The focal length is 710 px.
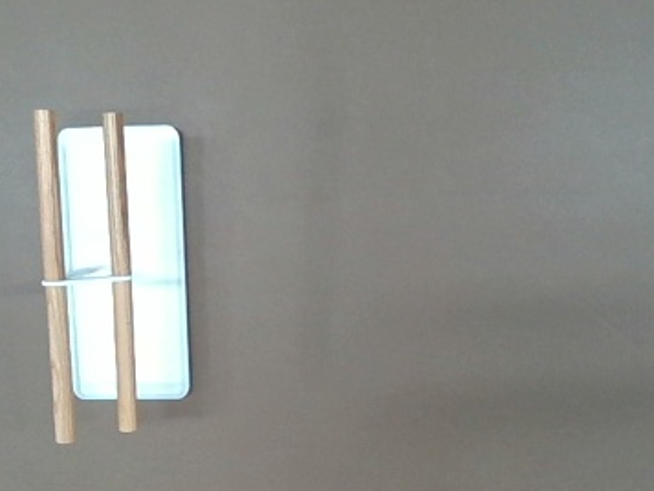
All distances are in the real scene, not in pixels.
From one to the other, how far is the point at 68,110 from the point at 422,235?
32.9cm

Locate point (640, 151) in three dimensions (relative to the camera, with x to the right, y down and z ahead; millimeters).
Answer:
(269, -79, 639)

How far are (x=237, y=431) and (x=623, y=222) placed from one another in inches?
15.35

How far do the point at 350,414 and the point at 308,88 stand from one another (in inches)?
11.44

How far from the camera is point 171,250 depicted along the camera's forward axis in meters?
0.624

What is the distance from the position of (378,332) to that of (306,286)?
0.076 meters

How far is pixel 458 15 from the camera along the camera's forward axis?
63.4cm

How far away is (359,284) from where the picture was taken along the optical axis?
2.085 feet

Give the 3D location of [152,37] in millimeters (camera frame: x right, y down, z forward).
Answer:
(-151, -178, 628)

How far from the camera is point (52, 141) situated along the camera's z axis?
500 mm

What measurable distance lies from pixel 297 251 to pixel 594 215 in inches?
10.28

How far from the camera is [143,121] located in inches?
24.77

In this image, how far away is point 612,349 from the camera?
641 mm

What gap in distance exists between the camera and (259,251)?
2.077 feet

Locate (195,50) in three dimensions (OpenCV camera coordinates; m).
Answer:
(-0.115, -0.167, 0.629)

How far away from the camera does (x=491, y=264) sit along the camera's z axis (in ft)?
2.093

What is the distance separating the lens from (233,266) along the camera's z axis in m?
0.632

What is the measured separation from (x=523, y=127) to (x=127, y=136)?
1.122 feet
